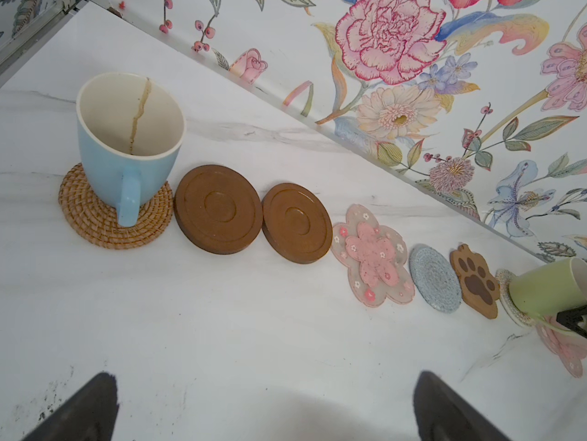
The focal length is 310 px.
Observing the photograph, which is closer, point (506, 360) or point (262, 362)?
point (262, 362)

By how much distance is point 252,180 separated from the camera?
0.420 metres

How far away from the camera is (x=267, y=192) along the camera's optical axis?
426 mm

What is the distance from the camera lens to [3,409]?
20.6cm

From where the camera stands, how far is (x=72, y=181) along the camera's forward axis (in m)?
0.288

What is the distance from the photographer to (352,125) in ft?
1.942

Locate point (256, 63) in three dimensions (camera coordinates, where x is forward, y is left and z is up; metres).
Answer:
(0.511, 0.063, 0.245)

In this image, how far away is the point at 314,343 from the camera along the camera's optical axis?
0.365 m

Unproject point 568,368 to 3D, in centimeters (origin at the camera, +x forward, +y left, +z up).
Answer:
(62.8, -50.6, -25.6)

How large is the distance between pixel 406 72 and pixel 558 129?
11.48 inches

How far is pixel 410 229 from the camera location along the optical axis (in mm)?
564

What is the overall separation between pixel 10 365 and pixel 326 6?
0.521m

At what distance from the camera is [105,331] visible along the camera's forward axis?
258 mm

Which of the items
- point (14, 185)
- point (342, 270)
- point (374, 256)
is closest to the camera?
point (14, 185)

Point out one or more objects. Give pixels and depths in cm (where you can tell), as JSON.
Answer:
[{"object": "clear coaster", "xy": [505, 293]}, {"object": "blue cup", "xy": [124, 138], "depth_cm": 30.0}, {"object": "green cup", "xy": [545, 288], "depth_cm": 56.2}]

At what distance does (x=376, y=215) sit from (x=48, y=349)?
0.460 metres

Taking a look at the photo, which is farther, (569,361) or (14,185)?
(569,361)

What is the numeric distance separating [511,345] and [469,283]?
0.377 ft
